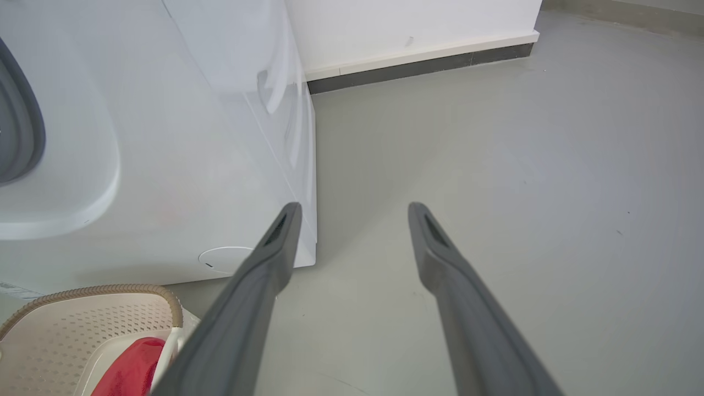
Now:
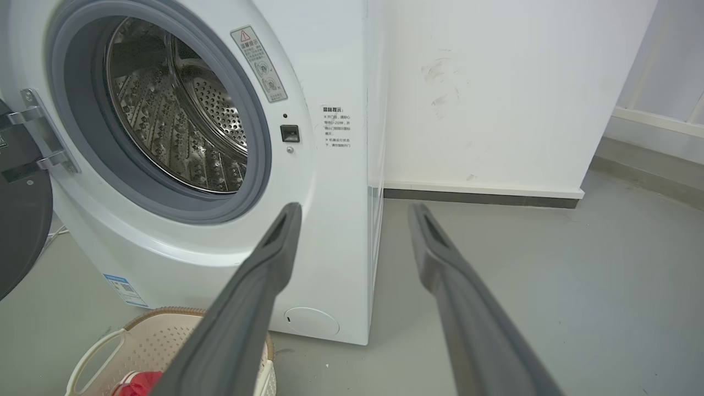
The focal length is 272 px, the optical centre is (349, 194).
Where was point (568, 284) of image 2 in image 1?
[530, 140]
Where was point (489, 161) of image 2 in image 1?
[427, 12]
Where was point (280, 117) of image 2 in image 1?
out of view
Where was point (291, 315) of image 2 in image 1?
[209, 259]
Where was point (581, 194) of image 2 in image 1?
[535, 36]
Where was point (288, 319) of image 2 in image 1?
[208, 264]
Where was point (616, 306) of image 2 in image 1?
[581, 151]
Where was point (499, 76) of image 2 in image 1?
out of view
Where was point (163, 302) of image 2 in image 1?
[57, 288]
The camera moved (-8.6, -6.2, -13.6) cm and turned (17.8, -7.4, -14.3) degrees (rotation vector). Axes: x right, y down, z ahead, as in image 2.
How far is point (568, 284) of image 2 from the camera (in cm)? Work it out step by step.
In image 1: (530, 140)
Lens distortion: too large to triangulate
Depth ≈ 68.2 cm
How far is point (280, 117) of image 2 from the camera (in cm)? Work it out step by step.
In image 1: out of view, so can't triangulate
Depth ≈ 33.2 cm
